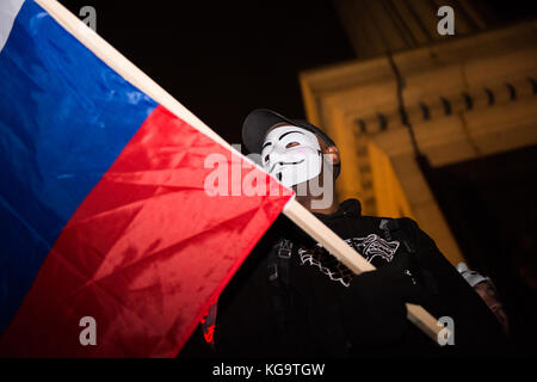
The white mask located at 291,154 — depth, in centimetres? About 108.2 cm.
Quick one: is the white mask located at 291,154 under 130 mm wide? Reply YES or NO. NO.
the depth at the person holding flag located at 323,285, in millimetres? About 944 mm.
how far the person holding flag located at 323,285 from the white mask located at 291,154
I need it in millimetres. About 347 mm.
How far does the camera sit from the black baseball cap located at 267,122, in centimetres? About 128.8 cm.
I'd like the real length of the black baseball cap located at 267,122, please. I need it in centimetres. About 29.3 cm.
